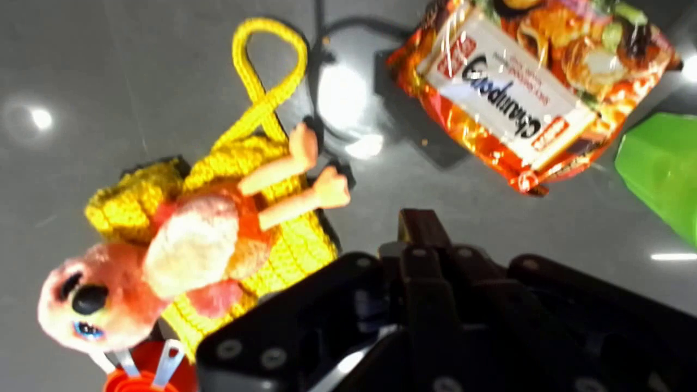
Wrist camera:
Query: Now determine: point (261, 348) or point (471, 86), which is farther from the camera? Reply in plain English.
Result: I think point (471, 86).
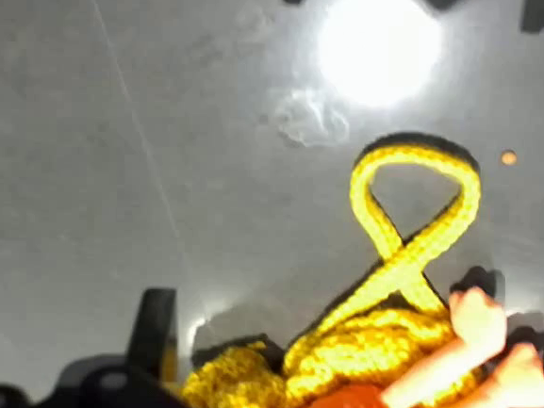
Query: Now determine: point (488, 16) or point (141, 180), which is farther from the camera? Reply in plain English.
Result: I think point (141, 180).
